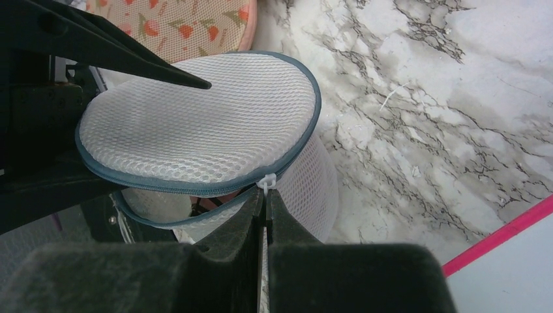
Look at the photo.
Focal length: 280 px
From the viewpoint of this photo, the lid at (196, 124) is 16 cm away.
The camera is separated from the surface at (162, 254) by 3 cm.
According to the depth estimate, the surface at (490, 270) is 16 cm from the camera.
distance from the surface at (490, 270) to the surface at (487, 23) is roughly 24 cm
